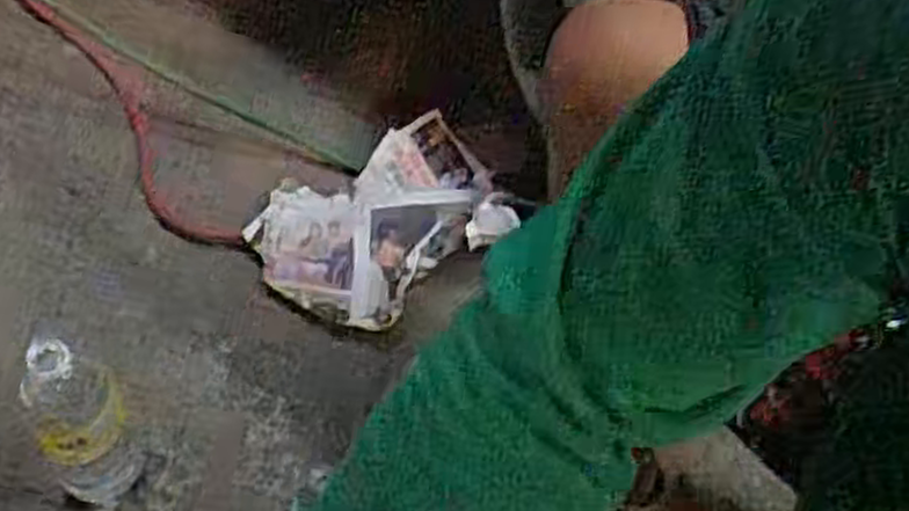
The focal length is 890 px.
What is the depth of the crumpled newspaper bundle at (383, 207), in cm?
107.9
